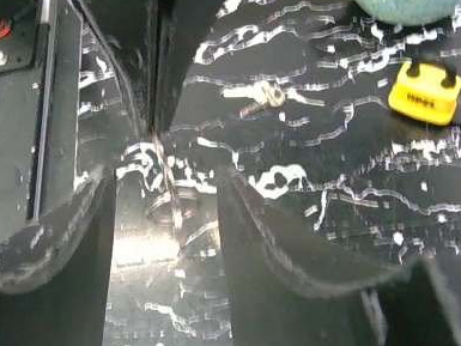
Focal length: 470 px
Q: If the gripper needs to retreat from the yellow padlock seen at x=424, y=95, does it go left or right from the camera's viewpoint?
A: Left.
Q: If you kept only the pixel columns with index above width / 2, would the yellow padlock seen at x=424, y=95 still be visible?
A: Yes.
